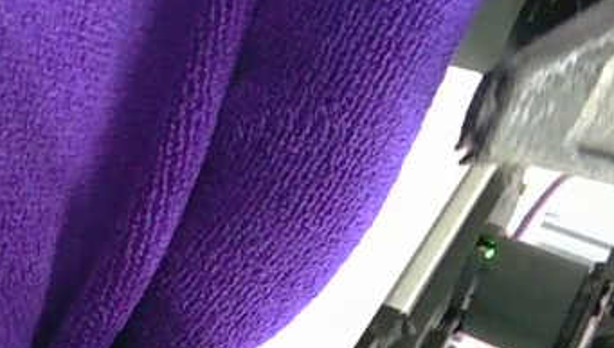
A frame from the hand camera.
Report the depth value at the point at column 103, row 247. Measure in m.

0.125 m

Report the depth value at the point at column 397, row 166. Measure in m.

0.132 m

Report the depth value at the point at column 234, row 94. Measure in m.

0.127 m

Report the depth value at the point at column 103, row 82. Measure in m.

0.117 m

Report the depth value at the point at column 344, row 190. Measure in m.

0.126 m

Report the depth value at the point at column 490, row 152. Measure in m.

0.109 m

